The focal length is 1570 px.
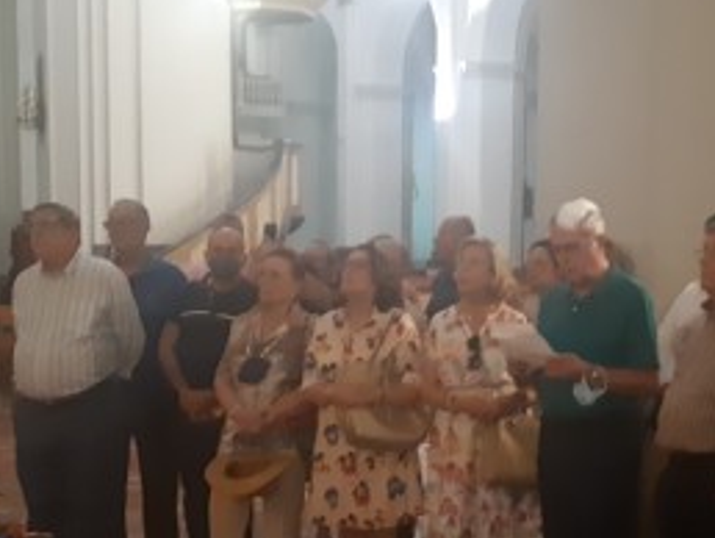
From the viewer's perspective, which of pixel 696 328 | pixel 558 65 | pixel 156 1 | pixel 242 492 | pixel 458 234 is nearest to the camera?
pixel 696 328

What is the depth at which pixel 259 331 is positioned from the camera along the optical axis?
243 inches

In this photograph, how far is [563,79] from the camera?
7.32 meters

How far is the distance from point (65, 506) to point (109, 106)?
8347mm

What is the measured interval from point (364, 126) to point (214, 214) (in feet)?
21.2

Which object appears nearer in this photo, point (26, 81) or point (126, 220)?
point (126, 220)

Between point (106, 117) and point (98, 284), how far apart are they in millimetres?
8272

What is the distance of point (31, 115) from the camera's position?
1608 centimetres

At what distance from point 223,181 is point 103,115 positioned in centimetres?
126

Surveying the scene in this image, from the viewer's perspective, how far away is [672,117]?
6.59m

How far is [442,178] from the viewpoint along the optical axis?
18.2 metres

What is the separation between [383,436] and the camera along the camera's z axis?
572 centimetres

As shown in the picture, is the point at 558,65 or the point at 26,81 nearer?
the point at 558,65

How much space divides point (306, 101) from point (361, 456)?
18.4m

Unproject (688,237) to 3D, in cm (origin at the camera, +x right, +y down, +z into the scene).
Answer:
(138, -13, 652)

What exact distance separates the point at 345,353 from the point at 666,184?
5.53ft

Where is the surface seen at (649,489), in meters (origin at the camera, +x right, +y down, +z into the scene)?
(1.19, 0.90, 6.34)

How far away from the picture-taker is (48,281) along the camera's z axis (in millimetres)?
6265

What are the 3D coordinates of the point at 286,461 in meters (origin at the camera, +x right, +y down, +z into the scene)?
(-0.28, 0.75, 6.12)

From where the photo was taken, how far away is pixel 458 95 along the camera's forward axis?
17.7 meters

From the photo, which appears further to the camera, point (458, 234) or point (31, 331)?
point (458, 234)

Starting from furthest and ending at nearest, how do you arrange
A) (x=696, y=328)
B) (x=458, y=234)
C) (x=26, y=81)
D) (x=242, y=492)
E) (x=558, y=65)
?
(x=26, y=81) → (x=458, y=234) → (x=558, y=65) → (x=242, y=492) → (x=696, y=328)

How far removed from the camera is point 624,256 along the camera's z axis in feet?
22.0
